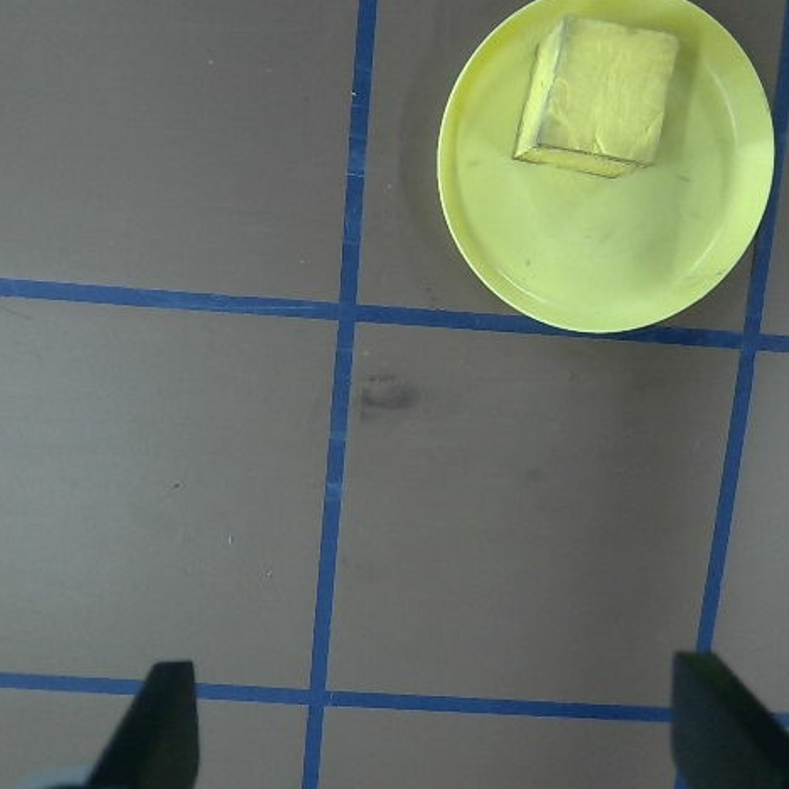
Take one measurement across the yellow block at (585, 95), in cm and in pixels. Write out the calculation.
Physical size ≈ 6.9 cm
Opposite edges: (530, 84), (664, 111)
Size in pixels = √((664 - 530)² + (111 - 84)²) = 137 px
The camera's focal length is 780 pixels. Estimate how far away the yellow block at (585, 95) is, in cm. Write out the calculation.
Depth = focal length × physical size / size in pixels = 780 × 6.9 / 137 = 39.3 cm
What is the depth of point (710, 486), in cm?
47.1
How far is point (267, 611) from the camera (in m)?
0.47
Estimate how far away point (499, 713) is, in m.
0.49
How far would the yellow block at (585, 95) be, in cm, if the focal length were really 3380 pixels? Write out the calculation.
Depth = focal length × physical size / size in pixels = 3380 × 6.9 / 137 = 170.2 cm
